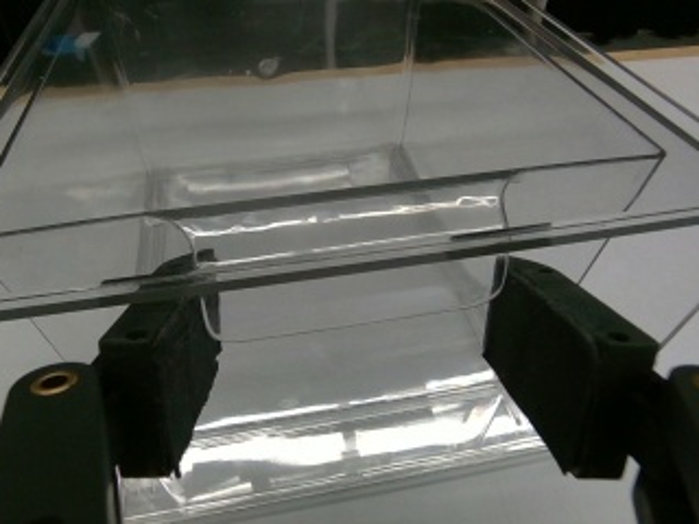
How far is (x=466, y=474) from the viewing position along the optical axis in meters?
0.166

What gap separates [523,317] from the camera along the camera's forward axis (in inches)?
3.56

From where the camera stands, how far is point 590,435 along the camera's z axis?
7.4cm

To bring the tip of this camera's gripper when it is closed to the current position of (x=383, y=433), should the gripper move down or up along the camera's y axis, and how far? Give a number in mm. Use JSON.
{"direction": "down", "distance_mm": 56}

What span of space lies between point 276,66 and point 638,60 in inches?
11.99

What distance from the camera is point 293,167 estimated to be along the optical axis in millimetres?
278

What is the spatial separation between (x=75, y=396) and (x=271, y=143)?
0.241 meters

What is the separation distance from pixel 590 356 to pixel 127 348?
0.068 meters

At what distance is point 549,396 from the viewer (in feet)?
0.272

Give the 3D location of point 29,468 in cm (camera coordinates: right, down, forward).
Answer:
(-3.5, 2.3, 4.9)

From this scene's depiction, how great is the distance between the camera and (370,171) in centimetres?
27.8

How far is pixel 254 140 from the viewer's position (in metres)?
0.280

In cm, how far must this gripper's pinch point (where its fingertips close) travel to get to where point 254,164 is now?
18.6

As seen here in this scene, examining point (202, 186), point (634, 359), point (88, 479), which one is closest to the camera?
point (88, 479)

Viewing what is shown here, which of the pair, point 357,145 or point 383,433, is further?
point 357,145

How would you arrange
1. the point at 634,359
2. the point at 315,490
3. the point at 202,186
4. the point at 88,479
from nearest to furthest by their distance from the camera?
the point at 88,479, the point at 634,359, the point at 315,490, the point at 202,186

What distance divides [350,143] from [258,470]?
197 millimetres

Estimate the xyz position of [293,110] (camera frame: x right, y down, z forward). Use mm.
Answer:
(-33, -90, 277)

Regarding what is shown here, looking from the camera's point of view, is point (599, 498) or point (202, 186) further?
point (202, 186)

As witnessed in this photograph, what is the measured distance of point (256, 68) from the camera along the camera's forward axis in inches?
10.24

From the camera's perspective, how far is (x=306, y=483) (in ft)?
0.525

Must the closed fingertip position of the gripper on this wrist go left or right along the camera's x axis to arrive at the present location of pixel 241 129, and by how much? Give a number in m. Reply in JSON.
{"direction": "left", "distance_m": 0.065}

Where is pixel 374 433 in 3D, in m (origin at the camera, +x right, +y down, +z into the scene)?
(0.009, 0.063, 0.174)

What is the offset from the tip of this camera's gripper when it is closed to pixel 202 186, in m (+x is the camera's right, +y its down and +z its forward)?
(-0.084, -0.049, 0.150)

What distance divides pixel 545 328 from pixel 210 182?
22.2cm

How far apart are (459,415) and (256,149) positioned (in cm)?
18.8

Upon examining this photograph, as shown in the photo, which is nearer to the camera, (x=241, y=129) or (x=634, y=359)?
(x=634, y=359)
